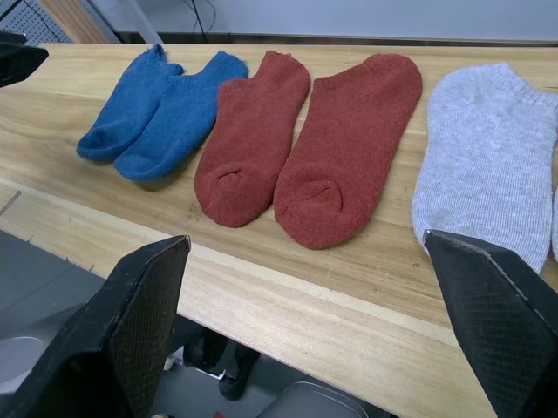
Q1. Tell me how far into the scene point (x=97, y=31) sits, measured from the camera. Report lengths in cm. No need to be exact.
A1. 57 centimeters

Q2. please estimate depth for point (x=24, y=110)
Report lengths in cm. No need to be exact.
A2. 50 centimeters

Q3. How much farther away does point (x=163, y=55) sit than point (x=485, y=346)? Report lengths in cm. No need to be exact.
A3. 36 centimeters

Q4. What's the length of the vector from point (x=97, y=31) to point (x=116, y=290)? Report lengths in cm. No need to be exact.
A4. 66 centimeters

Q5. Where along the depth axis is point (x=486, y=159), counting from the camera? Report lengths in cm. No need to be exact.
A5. 23 centimeters

